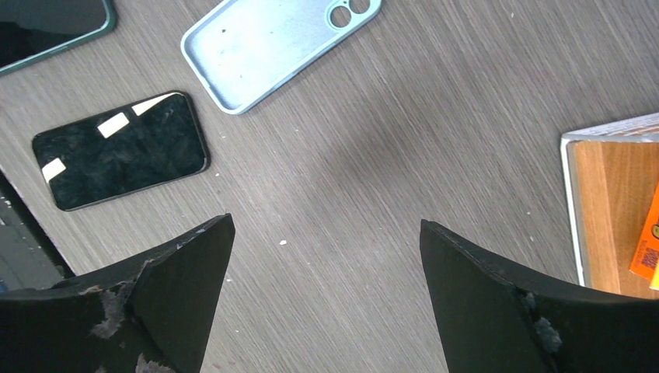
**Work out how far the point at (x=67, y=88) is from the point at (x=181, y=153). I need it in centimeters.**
Roughly 11.7 cm.

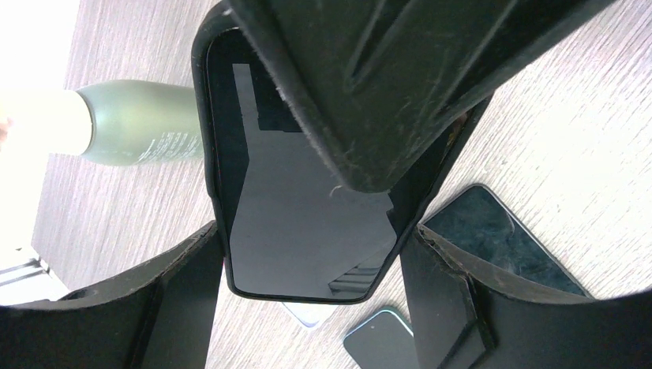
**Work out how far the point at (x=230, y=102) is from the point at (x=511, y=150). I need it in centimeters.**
Roughly 23.7 cm.

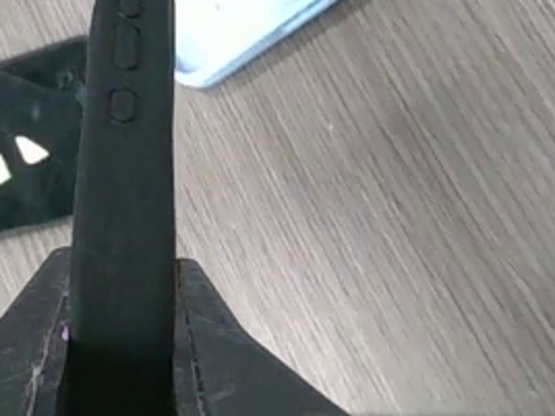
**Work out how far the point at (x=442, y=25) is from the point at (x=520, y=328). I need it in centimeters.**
Roughly 10.0 cm.

